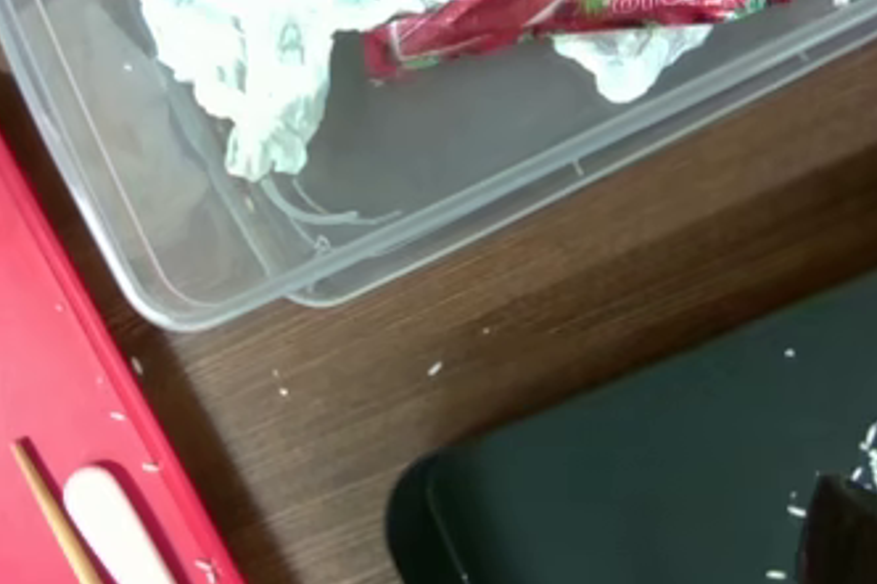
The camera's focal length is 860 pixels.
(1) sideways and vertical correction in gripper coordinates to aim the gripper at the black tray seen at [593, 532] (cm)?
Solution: You'd move 7.0 cm right and 15.8 cm down.
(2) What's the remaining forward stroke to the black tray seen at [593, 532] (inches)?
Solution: 6.0 in from the fingertips.
